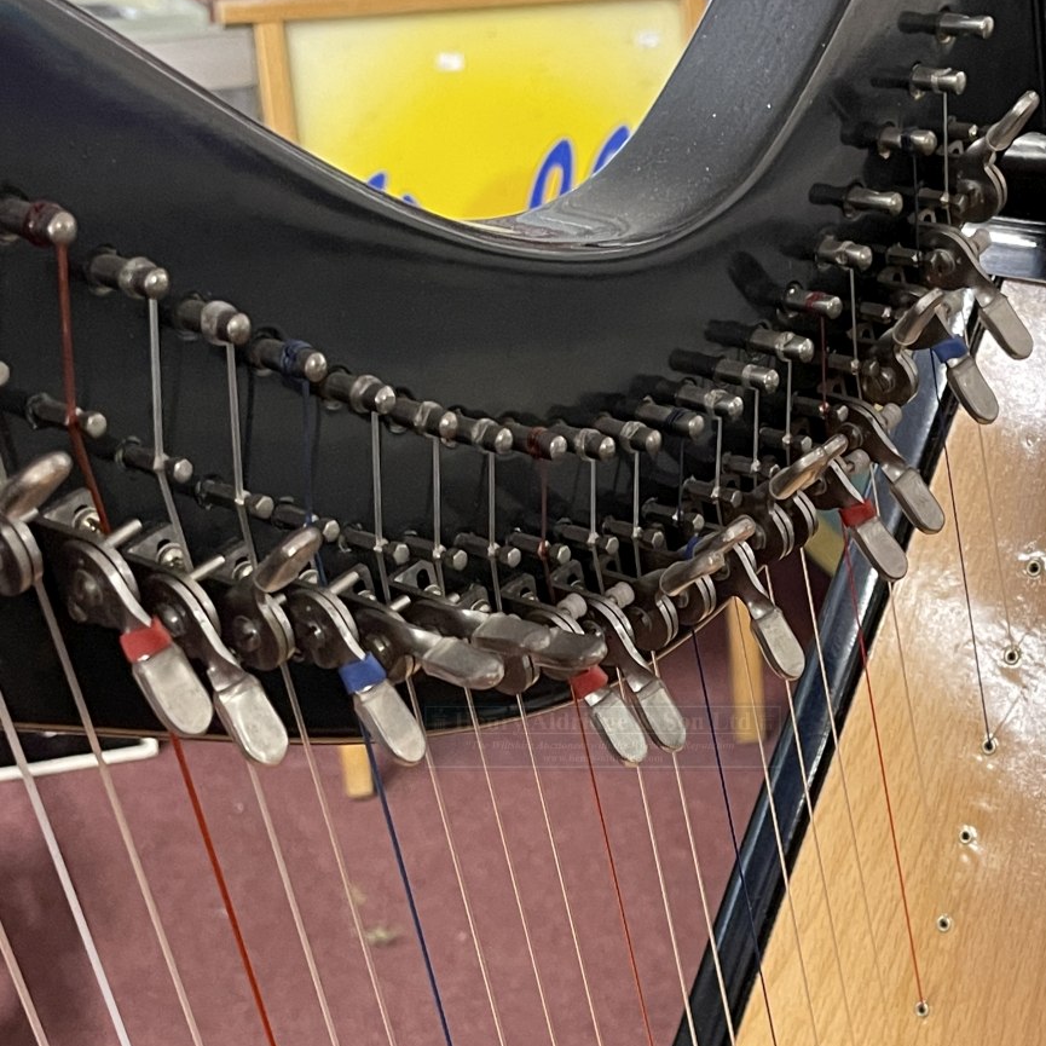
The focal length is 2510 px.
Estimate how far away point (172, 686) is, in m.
0.385
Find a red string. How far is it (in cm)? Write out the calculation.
Position in the image: (884, 772)
Opposite edges: (842, 533), (919, 1000)
Apparent size = sqrt((919 - 842)^2 + (1000 - 533)^2) = 473 px
True size: about 12.1 cm
Distance = focal length * true size / apparent size = 2510 * 12.1 / 473 = 64.2 cm
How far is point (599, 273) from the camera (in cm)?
45.9
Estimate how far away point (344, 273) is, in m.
0.417
